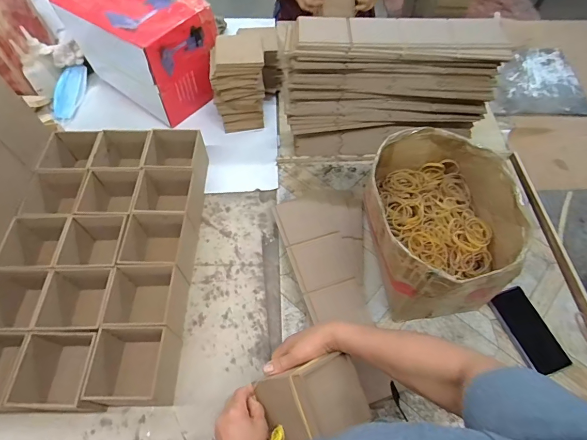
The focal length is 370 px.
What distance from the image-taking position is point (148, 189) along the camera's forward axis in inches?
32.08

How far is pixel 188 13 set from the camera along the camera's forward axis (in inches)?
32.99

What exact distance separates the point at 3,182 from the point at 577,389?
114.0 cm

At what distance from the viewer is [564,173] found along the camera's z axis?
925mm

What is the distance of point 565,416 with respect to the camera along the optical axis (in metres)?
0.252

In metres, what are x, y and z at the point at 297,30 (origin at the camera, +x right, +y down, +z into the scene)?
(0.009, -0.394, 0.758)

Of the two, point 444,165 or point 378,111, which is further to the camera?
point 378,111

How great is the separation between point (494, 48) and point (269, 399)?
0.777 meters

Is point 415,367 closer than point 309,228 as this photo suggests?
Yes

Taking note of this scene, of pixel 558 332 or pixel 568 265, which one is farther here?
pixel 568 265

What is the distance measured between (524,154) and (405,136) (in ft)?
1.719

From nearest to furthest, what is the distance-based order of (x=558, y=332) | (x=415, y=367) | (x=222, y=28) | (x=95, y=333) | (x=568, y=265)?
(x=415, y=367) < (x=95, y=333) < (x=558, y=332) < (x=568, y=265) < (x=222, y=28)

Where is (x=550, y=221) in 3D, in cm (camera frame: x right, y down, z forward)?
(58.6, 0.4, 83.3)

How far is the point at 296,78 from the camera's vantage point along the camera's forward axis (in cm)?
77.5

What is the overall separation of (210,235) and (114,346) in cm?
29.3

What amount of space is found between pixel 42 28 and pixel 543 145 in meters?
1.456

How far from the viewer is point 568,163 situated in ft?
3.018

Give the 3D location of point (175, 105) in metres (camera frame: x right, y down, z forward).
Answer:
(-0.308, -0.301, 0.958)

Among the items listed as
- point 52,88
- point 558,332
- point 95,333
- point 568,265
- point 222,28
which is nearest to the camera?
point 95,333

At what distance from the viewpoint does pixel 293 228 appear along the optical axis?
2.606ft

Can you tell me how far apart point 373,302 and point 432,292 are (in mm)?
163

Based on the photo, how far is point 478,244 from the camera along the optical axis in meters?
0.676

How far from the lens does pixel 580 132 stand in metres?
0.936
